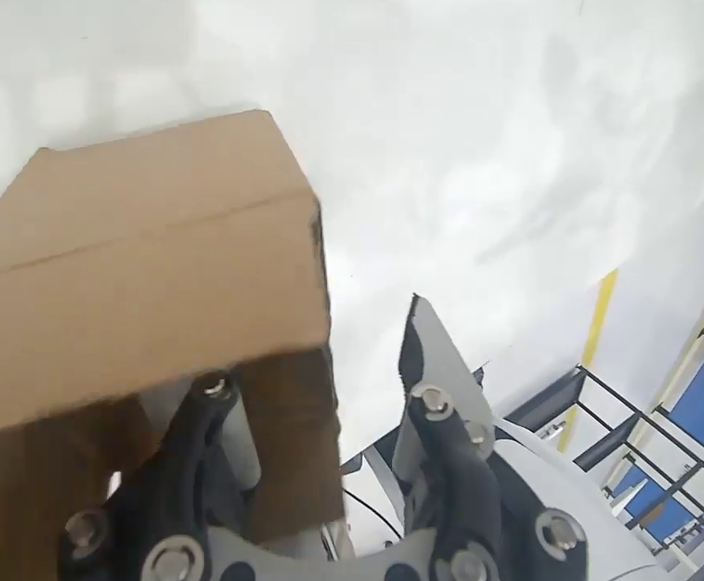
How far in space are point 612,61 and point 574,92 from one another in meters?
0.03

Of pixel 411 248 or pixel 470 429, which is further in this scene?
pixel 411 248

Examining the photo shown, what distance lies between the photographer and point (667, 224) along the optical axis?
0.45 meters

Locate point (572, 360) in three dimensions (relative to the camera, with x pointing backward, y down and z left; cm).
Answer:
(-232.5, 41.0, -129.7)

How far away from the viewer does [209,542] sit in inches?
2.29

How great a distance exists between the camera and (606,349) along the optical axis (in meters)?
2.49

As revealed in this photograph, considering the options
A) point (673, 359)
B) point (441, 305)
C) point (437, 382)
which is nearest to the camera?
point (437, 382)

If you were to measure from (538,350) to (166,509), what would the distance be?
2220 mm

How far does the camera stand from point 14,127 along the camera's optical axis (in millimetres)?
117

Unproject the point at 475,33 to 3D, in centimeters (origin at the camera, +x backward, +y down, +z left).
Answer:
(-19.0, -12.2, -5.9)

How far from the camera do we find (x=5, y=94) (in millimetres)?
111

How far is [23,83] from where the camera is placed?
0.369ft

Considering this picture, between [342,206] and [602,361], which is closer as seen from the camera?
[342,206]

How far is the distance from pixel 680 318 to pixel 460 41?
358.9 centimetres

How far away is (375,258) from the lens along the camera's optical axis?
0.24 m

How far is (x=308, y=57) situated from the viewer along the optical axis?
156 mm

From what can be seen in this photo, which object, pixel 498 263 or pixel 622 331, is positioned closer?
pixel 498 263

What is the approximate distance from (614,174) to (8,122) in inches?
15.38

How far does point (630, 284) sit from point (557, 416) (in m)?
0.95

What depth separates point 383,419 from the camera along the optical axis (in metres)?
0.37

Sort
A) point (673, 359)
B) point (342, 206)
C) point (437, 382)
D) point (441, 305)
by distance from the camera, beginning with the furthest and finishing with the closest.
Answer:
1. point (673, 359)
2. point (441, 305)
3. point (342, 206)
4. point (437, 382)

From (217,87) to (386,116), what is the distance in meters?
0.08

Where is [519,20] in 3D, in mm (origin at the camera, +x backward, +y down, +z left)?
(-199, -135, -84)
